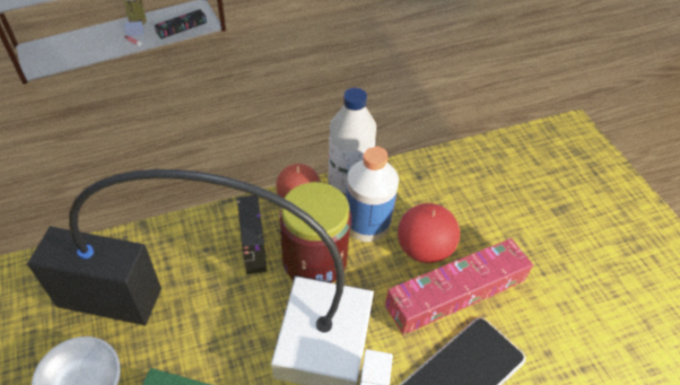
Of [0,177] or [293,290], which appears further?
[0,177]

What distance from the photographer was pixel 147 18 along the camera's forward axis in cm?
228.2

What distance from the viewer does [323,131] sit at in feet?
6.361

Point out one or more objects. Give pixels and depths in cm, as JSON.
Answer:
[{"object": "box", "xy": [456, 286], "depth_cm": 76.4}, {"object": "bowl", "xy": [76, 378], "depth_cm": 70.4}, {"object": "phone", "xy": [459, 377], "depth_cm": 72.4}, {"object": "jar", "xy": [304, 242], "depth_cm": 72.3}]

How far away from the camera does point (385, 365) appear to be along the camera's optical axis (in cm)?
64.5

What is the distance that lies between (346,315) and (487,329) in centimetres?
18.4

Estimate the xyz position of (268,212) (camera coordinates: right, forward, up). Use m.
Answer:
(-0.105, 0.880, -0.030)

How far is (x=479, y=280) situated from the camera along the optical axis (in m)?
0.771

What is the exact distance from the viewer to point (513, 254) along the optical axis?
79.8 centimetres

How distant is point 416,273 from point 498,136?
0.308m

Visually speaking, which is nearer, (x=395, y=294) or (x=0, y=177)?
(x=395, y=294)

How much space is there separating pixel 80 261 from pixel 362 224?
36.2 cm

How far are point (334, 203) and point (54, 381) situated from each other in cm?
39.8

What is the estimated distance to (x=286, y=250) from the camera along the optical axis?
761 millimetres

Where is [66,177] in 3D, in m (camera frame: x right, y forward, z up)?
(-0.825, 1.776, 0.044)

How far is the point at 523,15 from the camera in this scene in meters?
2.376

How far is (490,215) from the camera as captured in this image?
2.931 feet
